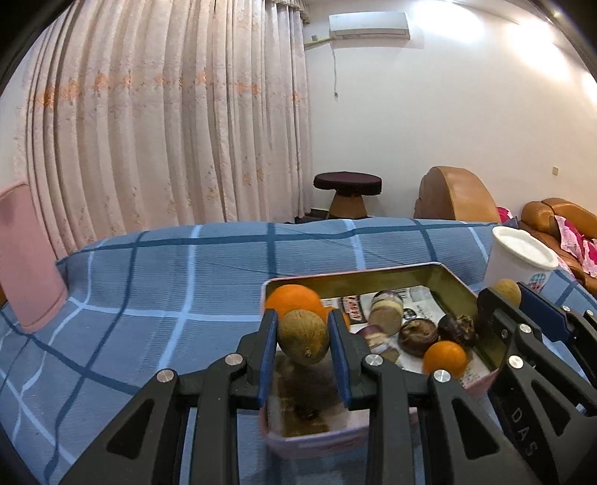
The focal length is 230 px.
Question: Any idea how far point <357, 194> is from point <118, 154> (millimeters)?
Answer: 1776mm

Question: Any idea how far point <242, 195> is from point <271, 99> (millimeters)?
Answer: 909mm

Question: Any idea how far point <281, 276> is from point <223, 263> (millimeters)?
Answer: 73mm

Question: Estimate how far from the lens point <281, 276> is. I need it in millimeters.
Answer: 267mm

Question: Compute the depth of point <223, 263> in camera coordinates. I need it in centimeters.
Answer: 26.9cm

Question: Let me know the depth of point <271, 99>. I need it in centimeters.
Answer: 158.4cm

